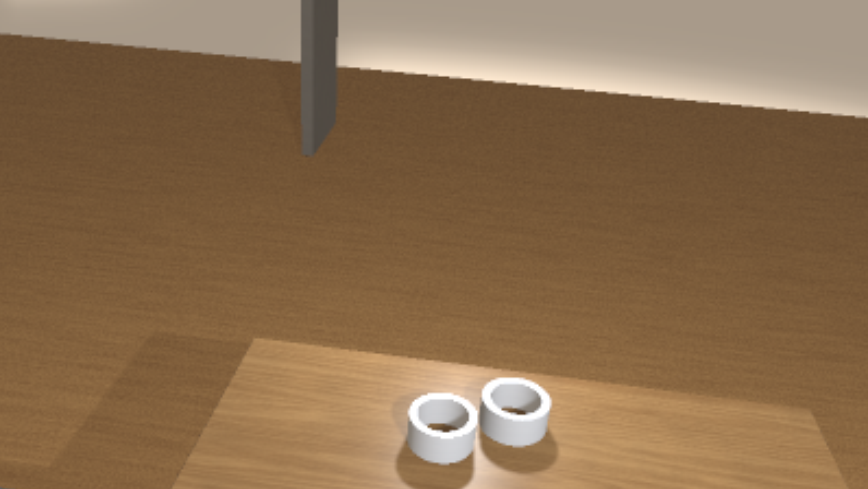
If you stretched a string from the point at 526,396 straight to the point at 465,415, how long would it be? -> 0.116 m
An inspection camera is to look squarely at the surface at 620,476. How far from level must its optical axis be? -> 90 deg
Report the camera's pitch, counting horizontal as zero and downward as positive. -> 27 deg
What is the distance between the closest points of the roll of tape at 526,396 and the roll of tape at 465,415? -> 0.019 m
